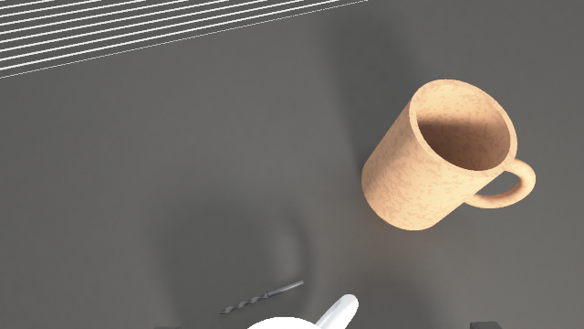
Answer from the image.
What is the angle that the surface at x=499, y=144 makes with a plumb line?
About 0°
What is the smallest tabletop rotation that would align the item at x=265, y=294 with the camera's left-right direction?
About 23°
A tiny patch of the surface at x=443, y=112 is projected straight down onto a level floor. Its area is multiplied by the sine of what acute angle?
About 0°
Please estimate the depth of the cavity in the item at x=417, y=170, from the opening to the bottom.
About 3.5 inches
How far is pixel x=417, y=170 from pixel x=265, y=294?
About 5.1 inches
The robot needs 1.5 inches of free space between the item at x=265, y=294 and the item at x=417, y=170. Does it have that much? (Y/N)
Y
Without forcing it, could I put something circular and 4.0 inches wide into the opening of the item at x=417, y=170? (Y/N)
N
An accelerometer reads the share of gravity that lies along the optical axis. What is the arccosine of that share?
About 31°
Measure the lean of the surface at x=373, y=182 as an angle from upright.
About 0°
